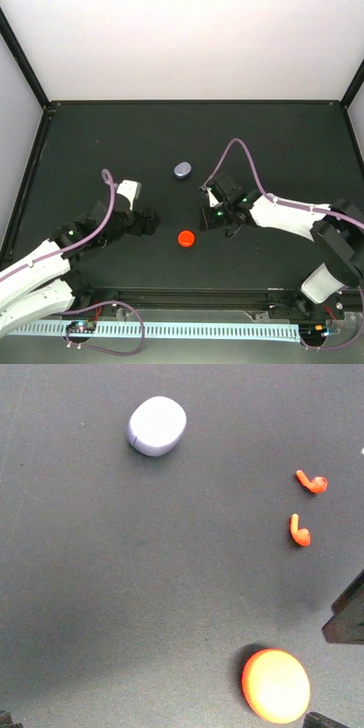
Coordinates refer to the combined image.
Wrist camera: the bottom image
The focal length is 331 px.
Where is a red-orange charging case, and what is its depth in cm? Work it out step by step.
Pixel: (276, 685)
Edges: (240, 686), (310, 686)
Apparent size = 310 - 240 = 70 px
Real size: about 5.1 cm
Distance from the camera = focal length * real size / apparent size = 331 * 5.1 / 70 = 24.1 cm
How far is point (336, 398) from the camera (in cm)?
41.6
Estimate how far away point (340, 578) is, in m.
0.301
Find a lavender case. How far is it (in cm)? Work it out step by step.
Pixel: (157, 426)
Edges: (135, 410), (178, 442)
Apparent size = sqrt((178 - 135)^2 + (442 - 410)^2) = 54 px
Real size: about 4.7 cm
Distance from the camera = focal length * real size / apparent size = 331 * 4.7 / 54 = 28.8 cm
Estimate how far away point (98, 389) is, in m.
0.328
